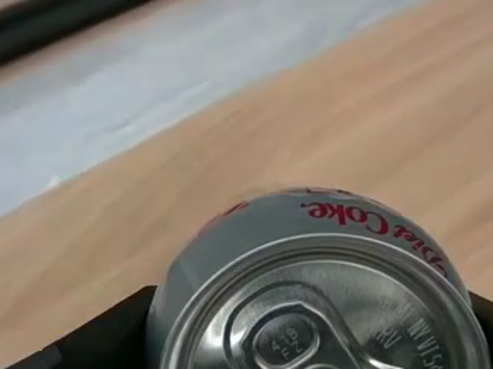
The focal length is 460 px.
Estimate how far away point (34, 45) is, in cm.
24.7
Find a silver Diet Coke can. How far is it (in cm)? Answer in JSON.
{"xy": [322, 355], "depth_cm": 7.6}
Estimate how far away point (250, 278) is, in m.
0.074
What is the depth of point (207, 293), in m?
0.074
